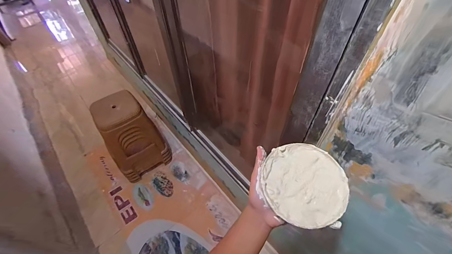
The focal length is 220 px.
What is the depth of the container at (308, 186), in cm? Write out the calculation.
Endpoints: (256, 187), (349, 187)
True span ≈ 16.7 cm
Span in pixels = 349 - 256 = 93 px
Distance = focal length * true span / span in pixels = 220 * 16.7 / 93 = 39.5 cm
